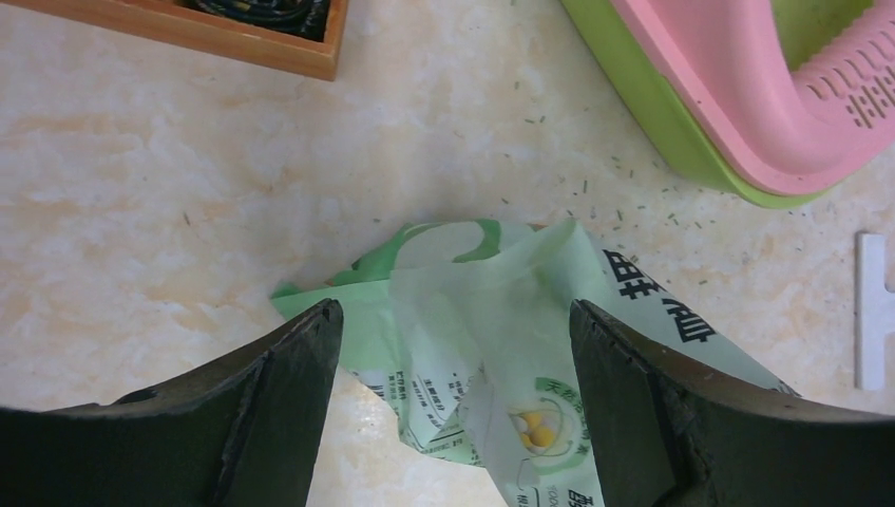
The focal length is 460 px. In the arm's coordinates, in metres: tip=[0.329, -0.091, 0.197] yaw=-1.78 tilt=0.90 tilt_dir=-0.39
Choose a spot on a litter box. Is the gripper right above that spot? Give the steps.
Litter box: at (754, 79)
Going straight down, the gripper lands at: (437, 303)
Offset right in the image ≈ 0.187 m
Offset up in the image ≈ 0.119 m
Image right, in the arm's axes = (cos(yaw), sin(yaw)) = (cos(-1.78), sin(-1.78)) = (-0.208, -0.978)
Image up, in the arm's axes = (-sin(yaw), cos(yaw)) = (0.978, -0.208)
Move = offset right * image right + offset up * image up = 0.187 * (-0.208, -0.978) + 0.119 * (0.978, -0.208) = (0.077, -0.208) m
Goal = tip + move = (0.329, -0.091) + (0.077, -0.208) = (0.406, -0.299) m
Distance to move = sqrt(0.077^2 + (-0.208)^2) = 0.222 m
Lined up (within 0.02 m)? 0.222 >= 0.02, so no
